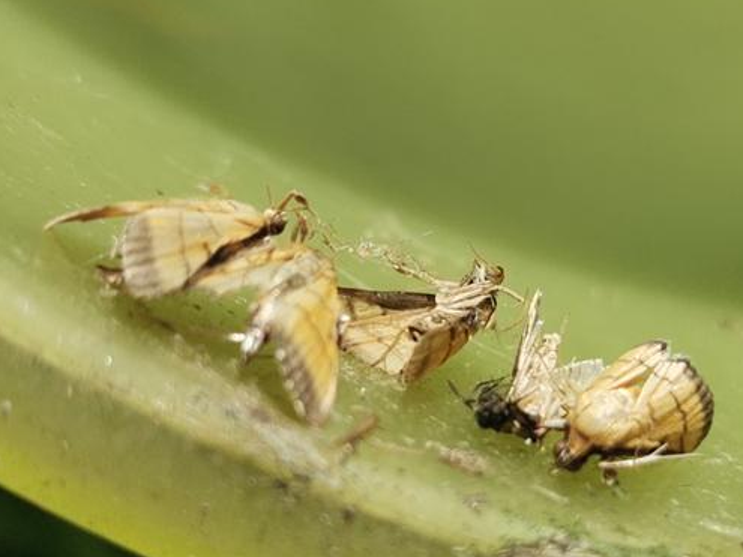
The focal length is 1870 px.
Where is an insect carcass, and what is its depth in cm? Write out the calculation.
Position in the image: (182, 236)
Edges: (44, 227), (302, 218)
Apparent span = √((302 - 44)² + (227 - 218)²) = 258 px
Real span ≈ 1.1 cm
Distance from the camera = focal length × real span / apparent span = 1870 × 1.1 / 258 = 8.0 cm
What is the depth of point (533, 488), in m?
0.08
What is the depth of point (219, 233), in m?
0.08
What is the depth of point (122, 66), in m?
0.10
